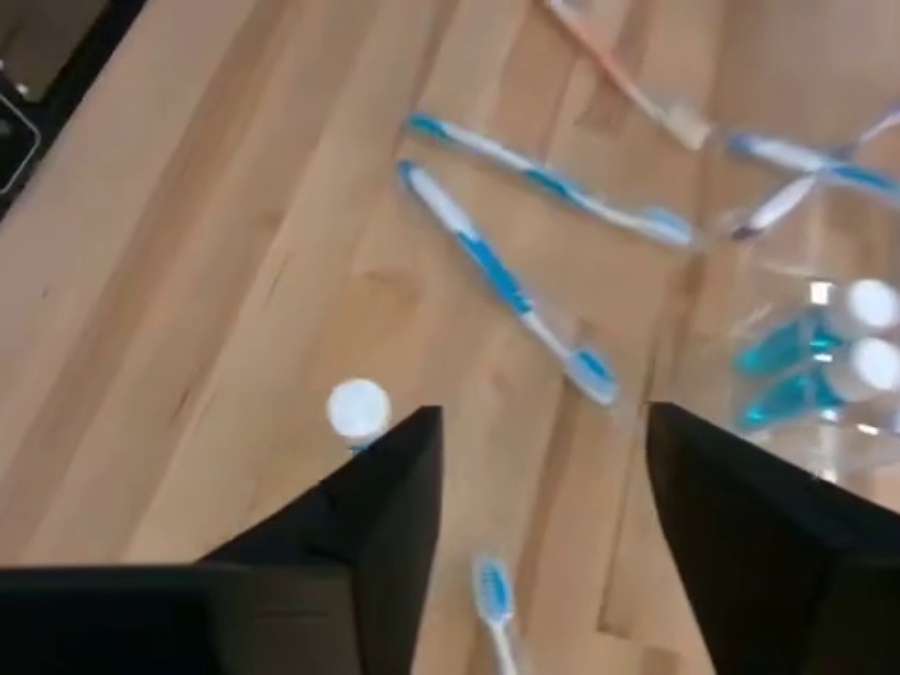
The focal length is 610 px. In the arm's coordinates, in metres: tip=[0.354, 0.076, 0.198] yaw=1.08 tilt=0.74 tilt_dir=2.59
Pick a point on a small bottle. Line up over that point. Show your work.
Small bottle: at (863, 310)
Going straight down, the gripper lands at: (495, 525)
Gap right in the picture ≈ 0.154 m
Gap up in the picture ≈ 0.083 m
Picture right, in the arm's axes = (cos(yaw), sin(yaw)) = (cos(1.08), sin(1.08)) = (0.471, 0.882)
Picture up, in the arm's axes = (-sin(yaw), cos(yaw)) = (-0.882, 0.471)
Move = gap right × picture right + gap up × picture up = 0.154 × (0.471, 0.882) + 0.083 × (-0.882, 0.471) = (-0.001, 0.175) m
Target = tip + move = (0.354, 0.076) + (-0.001, 0.175) = (0.353, 0.251) m
Length of the move = √((-0.001)² + 0.175²) = 0.175 m
Lined up before the move (within 0.02 m)? 0.175 ≥ 0.02, so no
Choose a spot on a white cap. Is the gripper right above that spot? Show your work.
White cap: at (359, 402)
Going straight down, the gripper lands at: (495, 525)
Gap right in the picture ≈ -0.057 m
Gap up in the picture ≈ 0.036 m
Picture right, in the arm's axes = (cos(yaw), sin(yaw)) = (cos(1.08), sin(1.08)) = (0.471, 0.882)
Picture up, in the arm's axes = (-sin(yaw), cos(yaw)) = (-0.882, 0.471)
Move = gap right × picture right + gap up × picture up = -0.057 × (0.471, 0.882) + 0.036 × (-0.882, 0.471) = (-0.059, -0.033) m
Target = tip + move = (0.354, 0.076) + (-0.059, -0.033) = (0.295, 0.043) m
Length of the move = √((-0.059)² + (-0.033)²) = 0.068 m
Lined up (within 0.02 m)? 0.068 ≥ 0.02, so no
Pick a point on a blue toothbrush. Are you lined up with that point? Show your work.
Blue toothbrush: at (587, 372)
Going straight down, the gripper lands at: (495, 525)
Gap right in the picture ≈ 0.048 m
Gap up in the picture ≈ 0.079 m
Picture right, in the arm's axes = (cos(yaw), sin(yaw)) = (cos(1.08), sin(1.08)) = (0.471, 0.882)
Picture up, in the arm's axes = (-sin(yaw), cos(yaw)) = (-0.882, 0.471)
Move = gap right × picture right + gap up × picture up = 0.048 × (0.471, 0.882) + 0.079 × (-0.882, 0.471) = (-0.047, 0.080) m
Target = tip + move = (0.354, 0.076) + (-0.047, 0.080) = (0.307, 0.156) m
Length of the move = √((-0.047)² + 0.080²) = 0.093 m
Lined up (within 0.02 m)? 0.093 ≥ 0.02, so no
